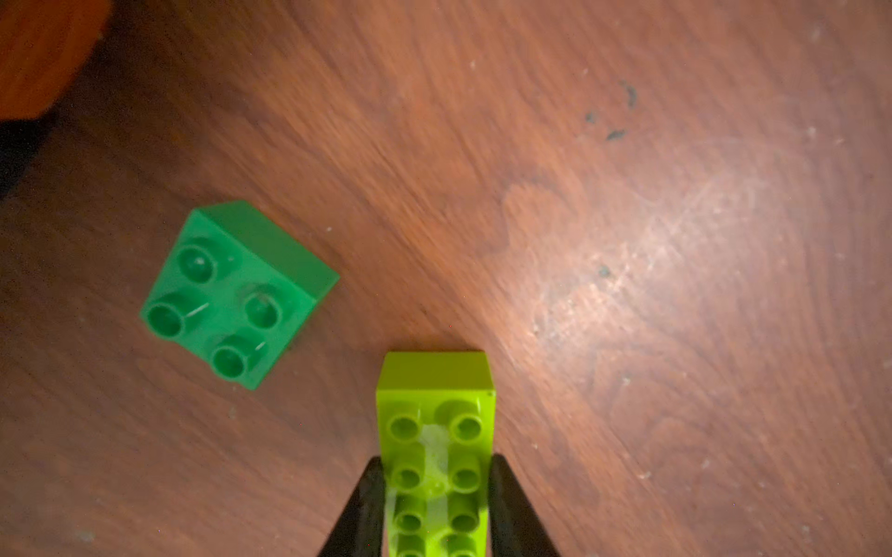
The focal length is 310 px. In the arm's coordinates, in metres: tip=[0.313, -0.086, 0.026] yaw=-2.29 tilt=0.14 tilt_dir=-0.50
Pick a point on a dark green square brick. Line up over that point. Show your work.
Dark green square brick: at (236, 294)
Going straight down, the gripper lands at: (440, 464)
Error right in the picture ~ -0.050 m
Error up in the picture ~ 0.052 m
Picture right, in the arm's axes = (cos(yaw), sin(yaw)) = (cos(-2.29), sin(-2.29)) = (-0.659, -0.752)
Picture up, in the arm's axes = (-sin(yaw), cos(yaw)) = (0.752, -0.659)
Move = error right * picture right + error up * picture up = -0.050 * (-0.659, -0.752) + 0.052 * (0.752, -0.659) = (0.072, 0.003) m
New position = tip + move = (0.313, -0.086) + (0.072, 0.003) = (0.385, -0.083) m
Distance to move = sqrt(0.072**2 + 0.003**2) = 0.072 m
Lined up already (within 0.02 m)? 0.072 >= 0.02, so no
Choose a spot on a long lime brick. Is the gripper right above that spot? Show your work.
Long lime brick: at (433, 385)
Going straight down, the gripper lands at: (440, 464)
Error right in the picture ~ -0.002 m
Error up in the picture ~ 0.028 m
Picture right, in the arm's axes = (cos(yaw), sin(yaw)) = (cos(-2.29), sin(-2.29)) = (-0.659, -0.752)
Picture up, in the arm's axes = (-sin(yaw), cos(yaw)) = (0.752, -0.659)
Move = error right * picture right + error up * picture up = -0.002 * (-0.659, -0.752) + 0.028 * (0.752, -0.659) = (0.022, -0.017) m
New position = tip + move = (0.313, -0.086) + (0.022, -0.017) = (0.335, -0.103) m
Distance to move = sqrt(0.022**2 + (-0.017)**2) = 0.028 m
Lined up (within 0.02 m)? 0.028 >= 0.02, so no
